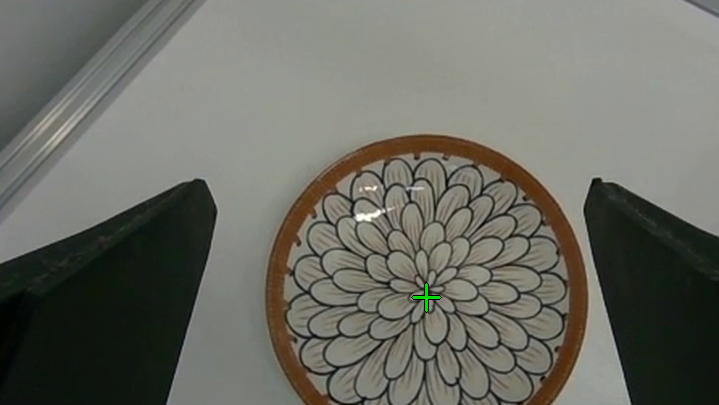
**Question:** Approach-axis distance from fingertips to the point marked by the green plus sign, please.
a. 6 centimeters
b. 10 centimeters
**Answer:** b

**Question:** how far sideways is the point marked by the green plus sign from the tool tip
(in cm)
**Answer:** Right: 1 centimeter

